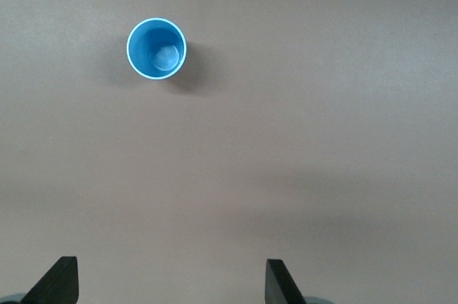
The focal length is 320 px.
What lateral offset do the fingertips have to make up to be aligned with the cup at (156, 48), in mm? Left 50 mm
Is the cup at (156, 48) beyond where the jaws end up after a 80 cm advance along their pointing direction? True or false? False
